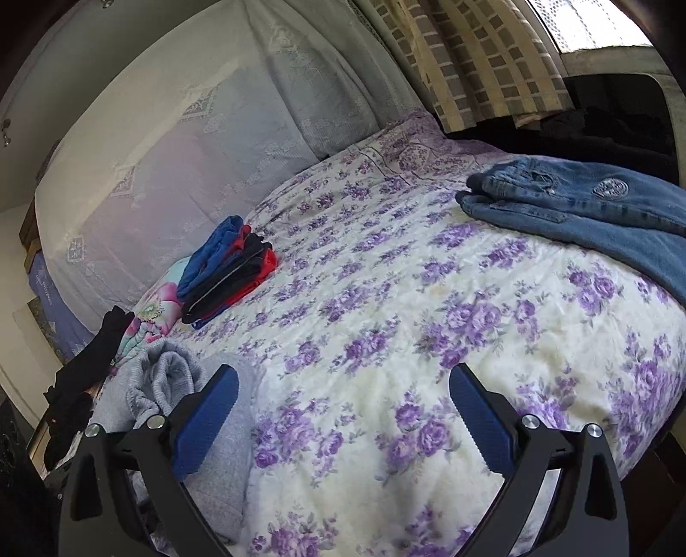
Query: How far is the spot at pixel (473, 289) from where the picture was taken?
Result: 8.4 in
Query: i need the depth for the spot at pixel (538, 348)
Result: 5.3 in
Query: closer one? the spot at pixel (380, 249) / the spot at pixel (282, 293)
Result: The spot at pixel (380, 249)
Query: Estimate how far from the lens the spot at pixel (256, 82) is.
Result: 27.1 in
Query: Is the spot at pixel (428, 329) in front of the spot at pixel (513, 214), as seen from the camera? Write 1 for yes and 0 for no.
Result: 1
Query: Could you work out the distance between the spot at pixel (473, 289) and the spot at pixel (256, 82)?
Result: 39.1 in
